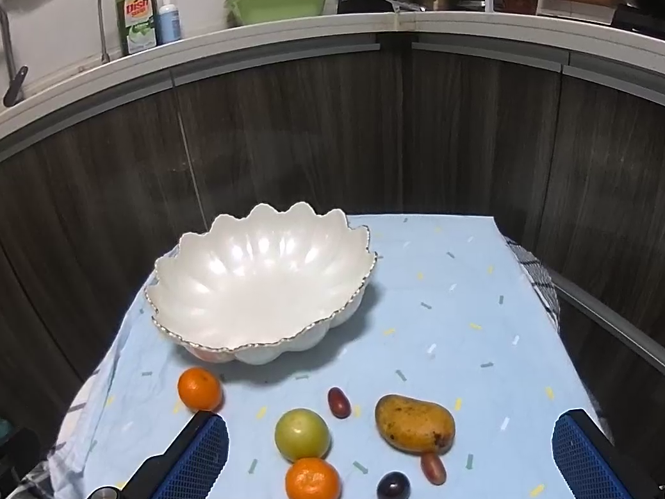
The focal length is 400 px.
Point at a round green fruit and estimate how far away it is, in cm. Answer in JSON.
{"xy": [302, 435], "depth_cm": 30.5}
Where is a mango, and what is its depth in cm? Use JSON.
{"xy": [414, 424], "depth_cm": 31.6}
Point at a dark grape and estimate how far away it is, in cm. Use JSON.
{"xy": [392, 489], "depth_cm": 28.4}
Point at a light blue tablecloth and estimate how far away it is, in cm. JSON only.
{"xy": [448, 318], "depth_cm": 46.2}
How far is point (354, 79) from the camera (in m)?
0.681
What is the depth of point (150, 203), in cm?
59.0
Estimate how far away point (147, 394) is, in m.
0.372
